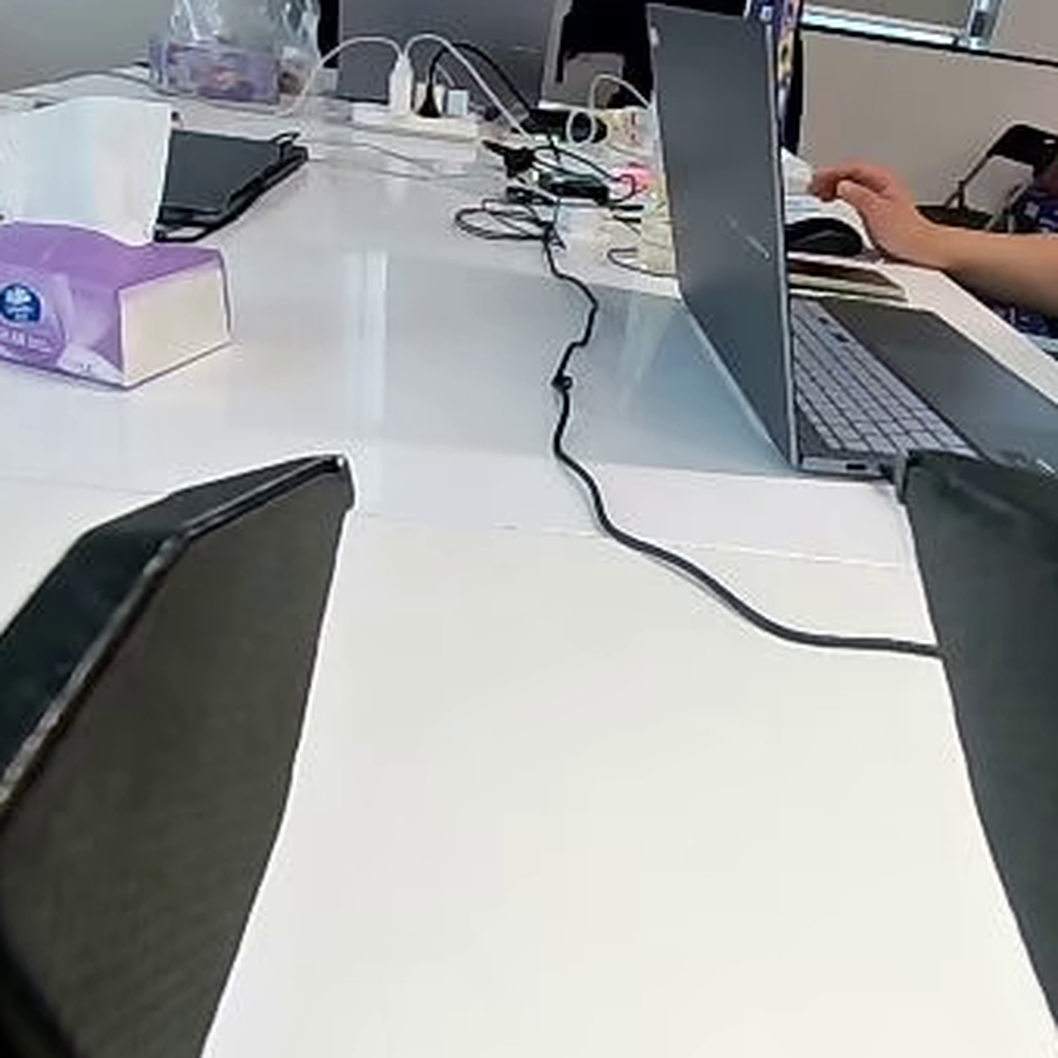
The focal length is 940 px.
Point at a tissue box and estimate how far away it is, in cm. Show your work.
Pixel: (63, 300)
Endpoints: (67, 370), (89, 232)
Size in pixels = √((89 - 67)² + (370 - 232)²) = 140 px
True size ≈ 8.0 cm
Distance from the camera = focal length × true size / size in pixels = 940 × 8.0 / 140 = 53.7 cm
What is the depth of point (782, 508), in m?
0.50
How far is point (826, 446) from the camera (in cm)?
56.6
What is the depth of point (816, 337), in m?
0.80
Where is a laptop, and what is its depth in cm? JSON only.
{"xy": [851, 387], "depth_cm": 68.4}
